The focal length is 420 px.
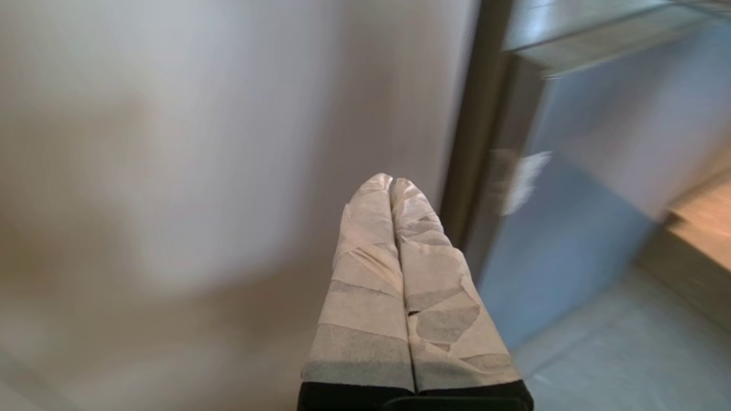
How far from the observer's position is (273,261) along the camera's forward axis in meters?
0.498

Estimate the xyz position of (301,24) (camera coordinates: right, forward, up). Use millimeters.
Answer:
(-52, 338, 142)

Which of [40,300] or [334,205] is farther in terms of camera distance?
[334,205]

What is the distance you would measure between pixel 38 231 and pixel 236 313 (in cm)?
24.8

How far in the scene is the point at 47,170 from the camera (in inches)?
11.81

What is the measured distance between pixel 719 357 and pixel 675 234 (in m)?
0.387

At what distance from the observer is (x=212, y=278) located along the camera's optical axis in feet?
1.518

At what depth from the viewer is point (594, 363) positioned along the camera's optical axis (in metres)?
1.021

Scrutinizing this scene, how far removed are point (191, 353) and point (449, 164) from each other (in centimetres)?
42.5

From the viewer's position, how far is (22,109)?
0.269 m

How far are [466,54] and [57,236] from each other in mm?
416

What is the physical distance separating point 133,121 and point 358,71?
0.194 metres

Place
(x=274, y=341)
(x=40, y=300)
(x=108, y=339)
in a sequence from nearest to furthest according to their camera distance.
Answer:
(x=40, y=300) → (x=108, y=339) → (x=274, y=341)

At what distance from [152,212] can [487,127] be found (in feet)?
1.254

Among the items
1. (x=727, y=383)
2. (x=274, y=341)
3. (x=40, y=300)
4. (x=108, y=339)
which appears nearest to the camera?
(x=40, y=300)

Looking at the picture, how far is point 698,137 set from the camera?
2.481ft

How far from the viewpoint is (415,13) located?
389mm

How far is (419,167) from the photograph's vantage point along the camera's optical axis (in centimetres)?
53.1

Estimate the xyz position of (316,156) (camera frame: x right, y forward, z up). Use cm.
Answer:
(-5.2, 43.1, 4.9)

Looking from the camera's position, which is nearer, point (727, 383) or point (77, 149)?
point (77, 149)

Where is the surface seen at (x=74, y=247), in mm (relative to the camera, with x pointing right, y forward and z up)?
(-247, 349, -36)

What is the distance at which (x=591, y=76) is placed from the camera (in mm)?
450

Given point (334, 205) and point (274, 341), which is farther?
point (274, 341)
